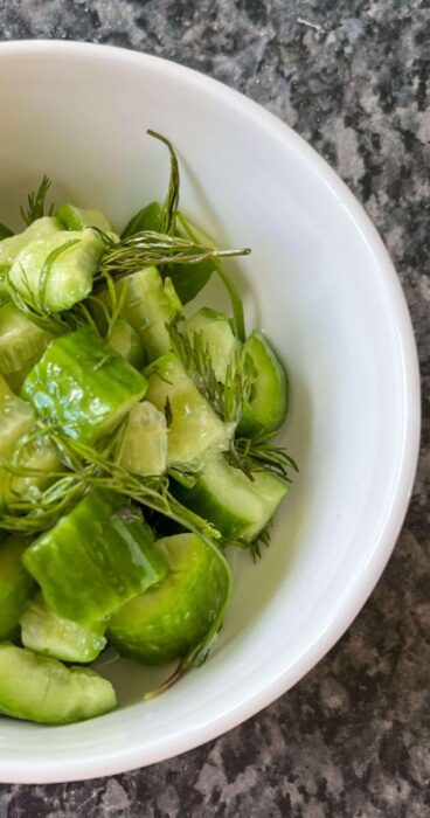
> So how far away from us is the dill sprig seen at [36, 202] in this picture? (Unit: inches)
Roughly 13.8 inches.
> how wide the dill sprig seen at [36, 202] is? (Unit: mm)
Roughly 7 millimeters.
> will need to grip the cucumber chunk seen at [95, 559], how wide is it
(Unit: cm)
Roughly 2.1 centimeters.
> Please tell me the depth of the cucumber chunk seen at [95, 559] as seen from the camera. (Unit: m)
Roughly 0.307 meters.
